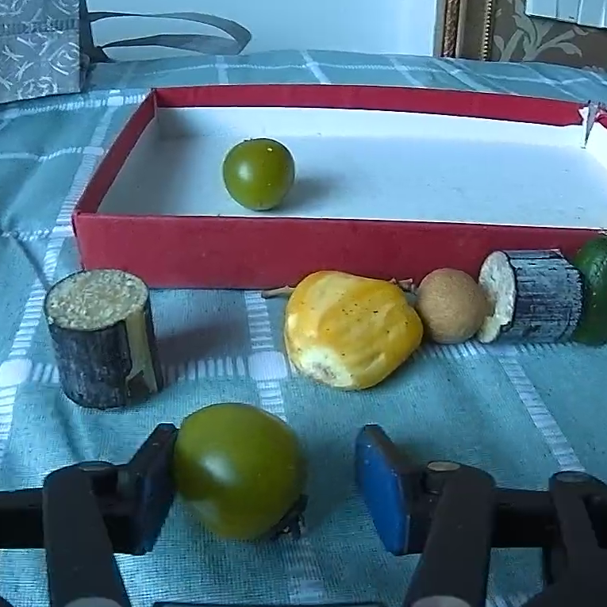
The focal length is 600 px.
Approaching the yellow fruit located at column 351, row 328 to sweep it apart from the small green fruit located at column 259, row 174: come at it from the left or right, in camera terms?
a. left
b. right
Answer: a
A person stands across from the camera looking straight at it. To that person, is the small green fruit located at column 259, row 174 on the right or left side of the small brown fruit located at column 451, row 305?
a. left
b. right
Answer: b
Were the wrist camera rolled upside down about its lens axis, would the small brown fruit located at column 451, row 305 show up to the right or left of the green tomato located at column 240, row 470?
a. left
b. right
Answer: a
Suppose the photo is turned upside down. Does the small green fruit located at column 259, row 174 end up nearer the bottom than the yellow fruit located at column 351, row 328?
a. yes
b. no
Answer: a
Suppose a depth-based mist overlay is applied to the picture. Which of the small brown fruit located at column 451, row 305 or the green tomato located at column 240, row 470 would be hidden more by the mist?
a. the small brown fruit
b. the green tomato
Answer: a
